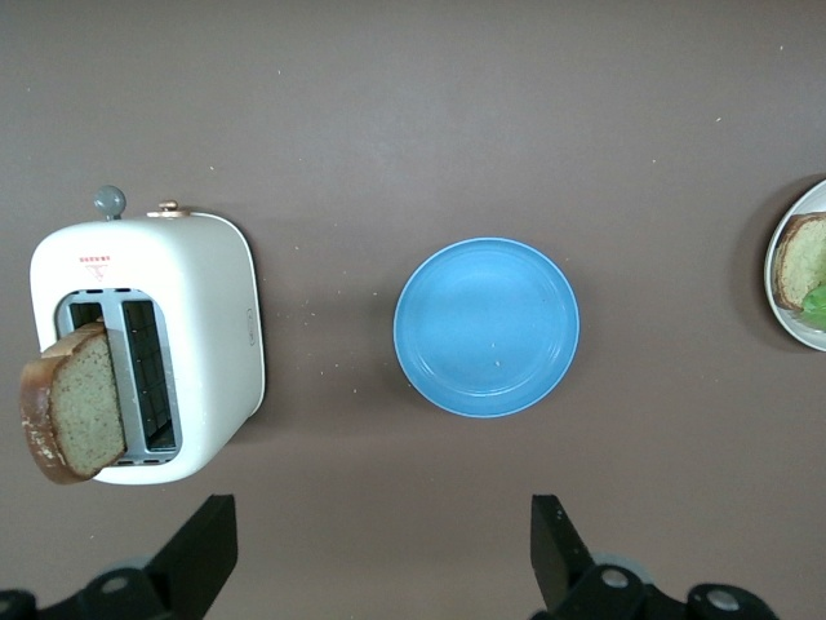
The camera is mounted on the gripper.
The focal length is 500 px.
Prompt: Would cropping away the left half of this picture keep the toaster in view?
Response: no

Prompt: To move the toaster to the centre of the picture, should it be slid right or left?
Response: right

